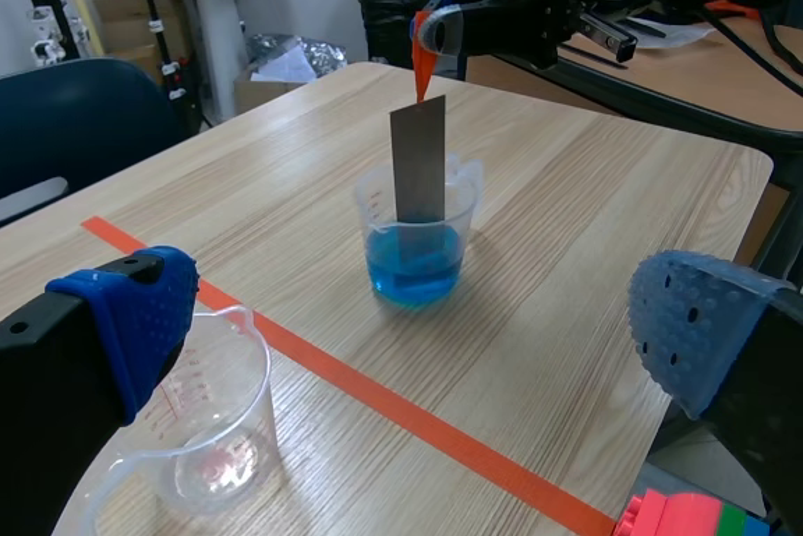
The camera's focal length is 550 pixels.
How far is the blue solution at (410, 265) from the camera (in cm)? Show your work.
Real span ≈ 7.1 cm
Edges: (369, 268), (460, 263)
Span in pixels = √((460 - 369)² + (268 - 263)²) = 91 px
Depth = focal length × real span / span in pixels = 550 × 7.1 / 91 = 42.9 cm
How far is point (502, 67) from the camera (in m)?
1.009
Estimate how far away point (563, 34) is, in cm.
33.9
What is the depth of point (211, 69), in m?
2.430
